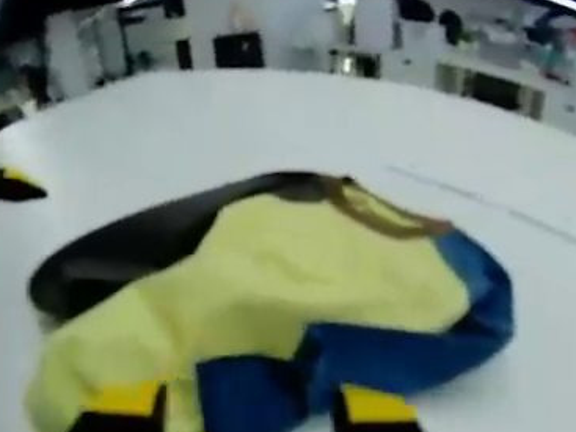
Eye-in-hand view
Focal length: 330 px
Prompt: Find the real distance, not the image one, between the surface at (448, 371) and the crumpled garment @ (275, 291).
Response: 4.6 in

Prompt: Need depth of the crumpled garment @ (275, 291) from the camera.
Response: Around 7.4 in.

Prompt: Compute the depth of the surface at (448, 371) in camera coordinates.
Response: Its depth is about 6.5 in.

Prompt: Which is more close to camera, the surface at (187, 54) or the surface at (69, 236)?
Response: The surface at (69, 236), it seems.

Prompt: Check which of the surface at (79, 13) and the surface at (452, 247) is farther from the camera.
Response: That's the surface at (79, 13).

